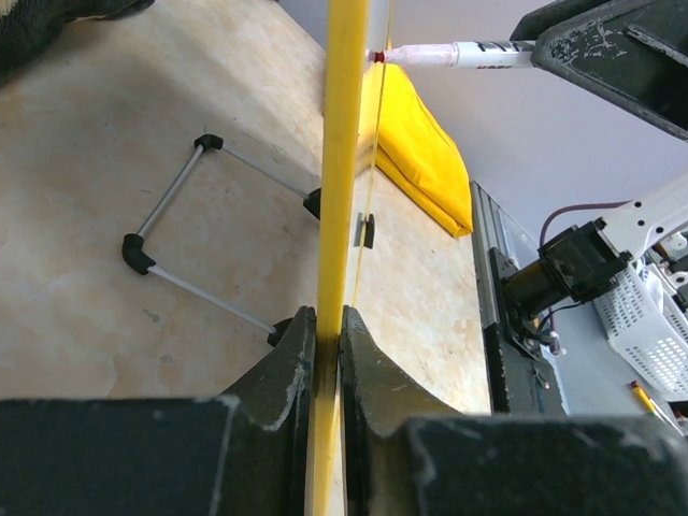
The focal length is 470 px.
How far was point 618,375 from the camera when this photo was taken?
0.82m

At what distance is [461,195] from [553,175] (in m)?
0.29

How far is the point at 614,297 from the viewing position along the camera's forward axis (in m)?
0.93

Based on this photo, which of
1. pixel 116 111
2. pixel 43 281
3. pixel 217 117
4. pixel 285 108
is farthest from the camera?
pixel 285 108

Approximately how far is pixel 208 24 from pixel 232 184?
0.786ft

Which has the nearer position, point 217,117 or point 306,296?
point 306,296

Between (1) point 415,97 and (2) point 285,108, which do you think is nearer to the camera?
(2) point 285,108

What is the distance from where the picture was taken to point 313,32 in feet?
2.53

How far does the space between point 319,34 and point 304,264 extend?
1.810ft

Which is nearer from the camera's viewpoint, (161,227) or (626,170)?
(161,227)

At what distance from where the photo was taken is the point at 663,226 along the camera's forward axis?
0.52 m

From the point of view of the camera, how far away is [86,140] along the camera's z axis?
28.4 centimetres

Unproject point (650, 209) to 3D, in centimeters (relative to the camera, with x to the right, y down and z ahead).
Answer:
(34.5, -5.5, 52.9)

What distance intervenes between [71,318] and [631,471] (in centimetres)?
23.6

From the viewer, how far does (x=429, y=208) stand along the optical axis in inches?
24.48

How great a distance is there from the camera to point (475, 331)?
52.4 centimetres

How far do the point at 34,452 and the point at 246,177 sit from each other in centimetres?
36.2

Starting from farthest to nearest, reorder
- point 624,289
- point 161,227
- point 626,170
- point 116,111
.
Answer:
point 624,289
point 626,170
point 116,111
point 161,227

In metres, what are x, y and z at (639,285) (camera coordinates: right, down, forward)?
(0.562, 0.052, 0.898)

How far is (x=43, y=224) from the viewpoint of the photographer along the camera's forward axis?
0.763 feet

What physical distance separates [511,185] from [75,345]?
2.711 feet

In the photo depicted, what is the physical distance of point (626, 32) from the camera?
0.18 meters

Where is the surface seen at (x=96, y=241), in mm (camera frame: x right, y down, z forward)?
(-136, -9, 249)
